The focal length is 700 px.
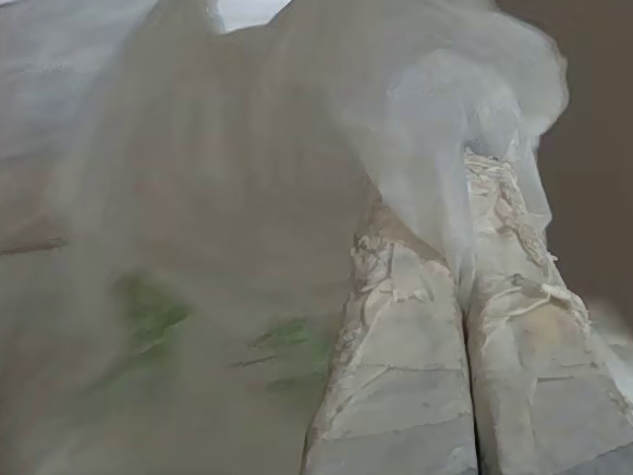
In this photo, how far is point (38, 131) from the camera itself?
4.669 feet

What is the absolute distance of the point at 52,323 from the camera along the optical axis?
107.5 cm

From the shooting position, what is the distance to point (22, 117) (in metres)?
1.468

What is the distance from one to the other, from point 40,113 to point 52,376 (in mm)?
662

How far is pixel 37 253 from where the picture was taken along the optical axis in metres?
1.185

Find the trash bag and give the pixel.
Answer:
[295, 106]

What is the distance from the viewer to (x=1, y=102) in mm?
1518

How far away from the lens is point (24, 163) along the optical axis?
1.356m

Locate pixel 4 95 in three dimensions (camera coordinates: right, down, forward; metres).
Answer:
(-0.651, -0.301, 1.537)

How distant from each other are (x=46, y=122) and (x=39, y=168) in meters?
0.145

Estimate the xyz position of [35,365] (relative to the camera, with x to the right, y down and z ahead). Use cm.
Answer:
(-38.9, 17.8, 102.9)

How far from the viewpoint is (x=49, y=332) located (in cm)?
106.6

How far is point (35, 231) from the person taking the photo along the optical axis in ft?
4.013
